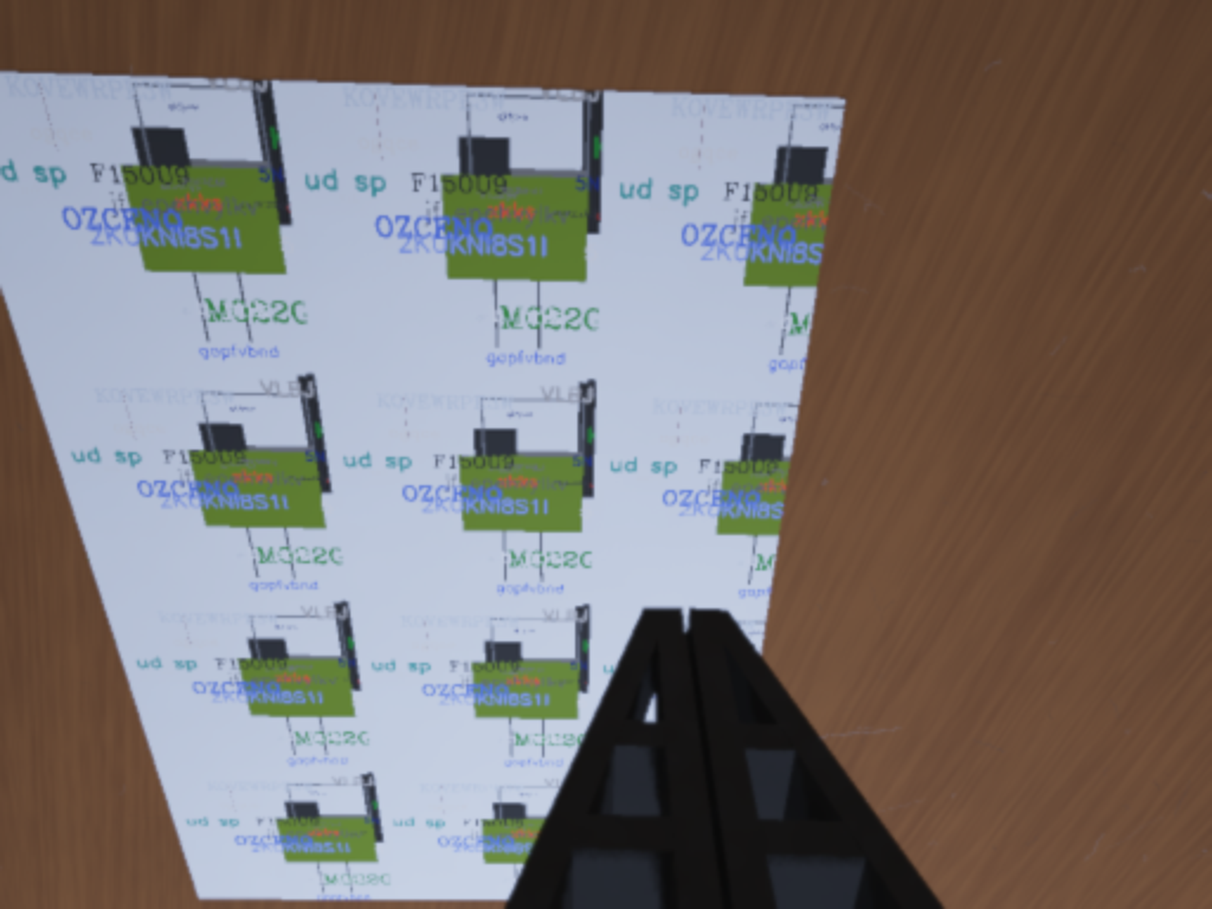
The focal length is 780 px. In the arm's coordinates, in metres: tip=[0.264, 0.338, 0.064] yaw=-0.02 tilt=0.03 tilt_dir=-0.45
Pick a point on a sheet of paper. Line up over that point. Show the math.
Sheet of paper: pixel (403, 429)
Going straight down, the gripper lands at: (634, 326)
Error right in the picture ≈ -0.063 m
Error up in the picture ≈ -0.031 m
Picture right, in the arm's axes = (cos(yaw), sin(yaw)) = (cos(-0.02), sin(-0.02)) = (1.000, -0.020)
Picture up, in the arm's axes = (-sin(yaw), cos(yaw)) = (0.020, 1.000)
Move = error right × picture right + error up × picture up = -0.063 × (1.000, -0.020) + (-0.031) × (0.020, 1.000) = (-0.064, -0.030) m
New position = tip + move = (0.264, 0.338) + (-0.064, -0.030) = (0.200, 0.308) m
Length of the move = √((-0.064)² + (-0.030)²) = 0.071 m
Lined up to begin with (within 0.02 m)? 0.071 ≥ 0.02, so no
